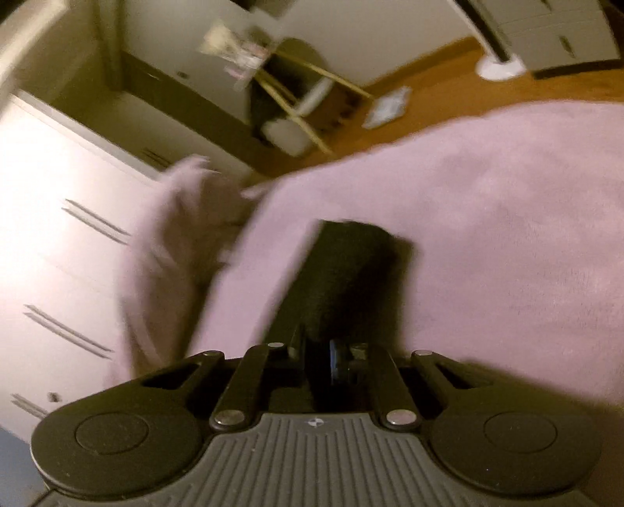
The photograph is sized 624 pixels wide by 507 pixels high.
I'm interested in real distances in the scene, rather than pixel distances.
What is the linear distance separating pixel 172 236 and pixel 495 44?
1.446 m

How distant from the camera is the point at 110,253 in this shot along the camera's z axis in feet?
5.153

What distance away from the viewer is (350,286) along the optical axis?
0.144m

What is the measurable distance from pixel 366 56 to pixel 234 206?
5.096ft

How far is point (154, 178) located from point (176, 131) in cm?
183.6

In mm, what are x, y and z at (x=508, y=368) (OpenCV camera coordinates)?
(77, 42, 92)

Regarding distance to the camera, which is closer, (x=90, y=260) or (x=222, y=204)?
(x=222, y=204)

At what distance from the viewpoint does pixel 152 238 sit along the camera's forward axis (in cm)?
39.8

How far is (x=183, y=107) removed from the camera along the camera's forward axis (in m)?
2.671

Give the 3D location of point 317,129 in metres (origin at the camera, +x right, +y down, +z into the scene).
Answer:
(0.009, -0.952, 1.909)

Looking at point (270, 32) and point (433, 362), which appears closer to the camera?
point (433, 362)

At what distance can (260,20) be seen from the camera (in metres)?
1.327

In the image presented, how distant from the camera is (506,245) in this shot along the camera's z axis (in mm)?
118

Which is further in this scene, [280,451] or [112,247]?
[112,247]

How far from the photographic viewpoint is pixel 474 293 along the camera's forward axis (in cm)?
12.2

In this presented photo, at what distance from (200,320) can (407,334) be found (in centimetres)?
36.4

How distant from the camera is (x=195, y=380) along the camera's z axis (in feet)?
0.228

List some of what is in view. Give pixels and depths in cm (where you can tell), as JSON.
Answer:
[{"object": "wooden floor", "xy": [448, 66], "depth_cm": 121.6}, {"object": "blanket", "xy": [507, 233], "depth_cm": 12.0}, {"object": "white wardrobe", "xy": [51, 218]}, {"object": "small wooden stand", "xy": [286, 107], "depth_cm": 160.5}]
